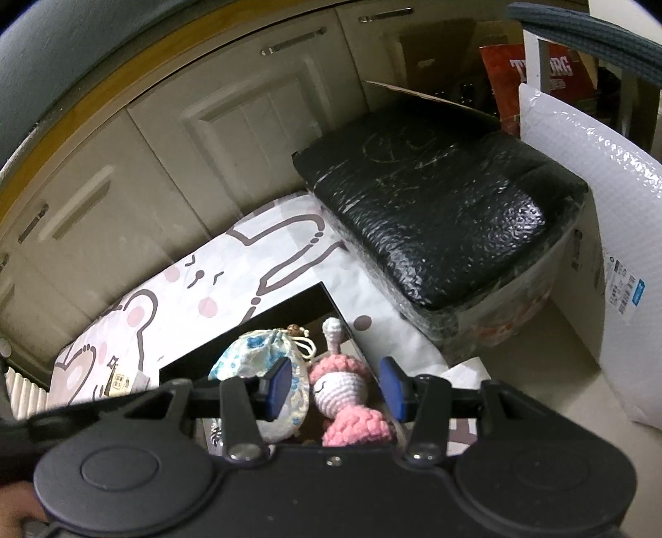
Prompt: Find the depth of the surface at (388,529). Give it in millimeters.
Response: The camera is 37 mm from the surface at (388,529).

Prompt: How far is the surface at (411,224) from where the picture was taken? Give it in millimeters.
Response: Close to 289 mm.

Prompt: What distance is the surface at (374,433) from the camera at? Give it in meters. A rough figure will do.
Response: About 0.19 m from the camera.

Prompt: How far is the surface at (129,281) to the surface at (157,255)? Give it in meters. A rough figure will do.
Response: It comes to 0.09 m.

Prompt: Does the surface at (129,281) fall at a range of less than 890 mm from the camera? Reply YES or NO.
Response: YES

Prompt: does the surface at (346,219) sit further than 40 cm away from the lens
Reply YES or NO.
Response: NO

